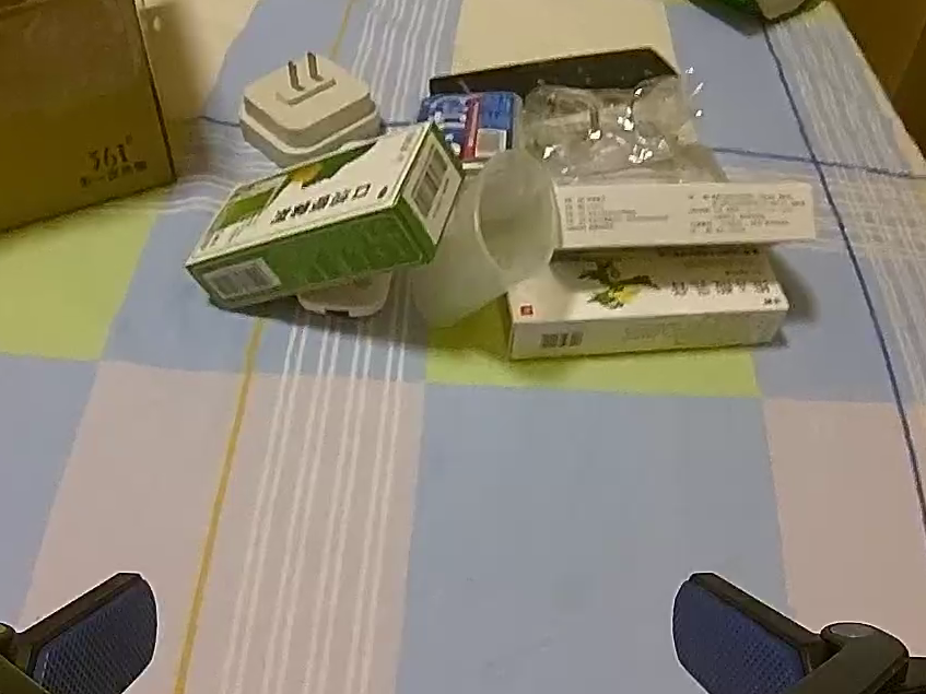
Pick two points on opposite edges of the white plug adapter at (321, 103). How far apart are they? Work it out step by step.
Physical size ≈ 7.4 cm
Edges: (243, 138), (366, 84)
Apparent size = sqrt((366 - 243)^2 + (138 - 84)^2) = 134 px
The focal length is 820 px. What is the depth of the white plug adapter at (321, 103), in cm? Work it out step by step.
Distance = focal length * physical size / apparent size = 820 * 7.4 / 134 = 45.3 cm
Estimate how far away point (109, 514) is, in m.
0.31
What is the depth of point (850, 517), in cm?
30.7
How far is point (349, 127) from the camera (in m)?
0.43
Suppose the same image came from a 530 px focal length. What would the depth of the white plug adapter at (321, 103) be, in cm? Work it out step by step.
Distance = focal length * physical size / apparent size = 530 * 7.4 / 134 = 29.3 cm
